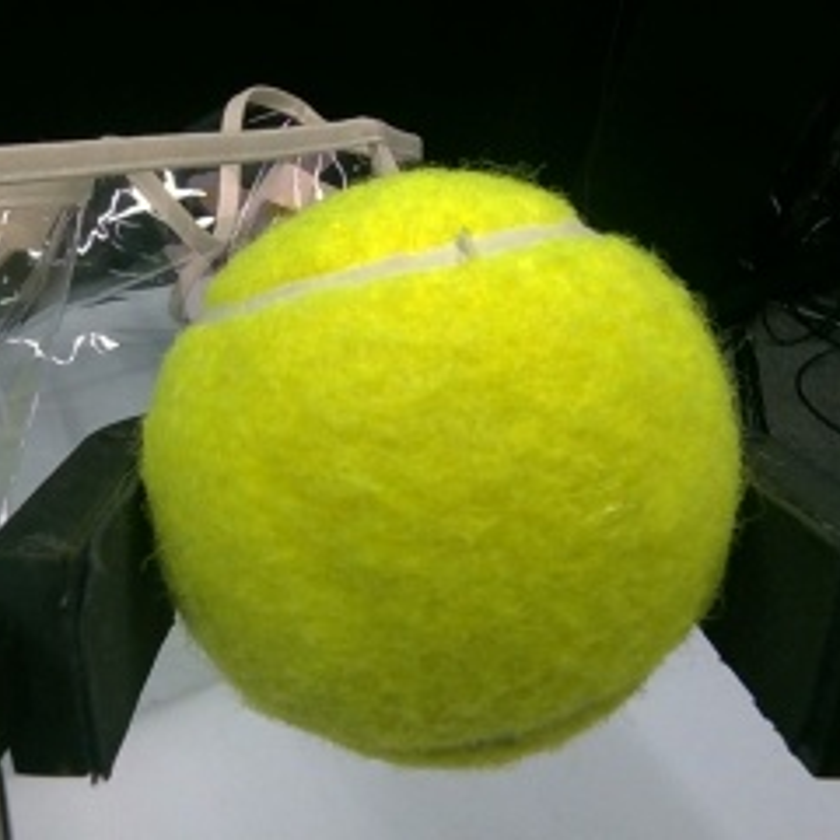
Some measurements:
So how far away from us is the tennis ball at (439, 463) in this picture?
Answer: ~63 mm
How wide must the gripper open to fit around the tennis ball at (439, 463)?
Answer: ~56 mm
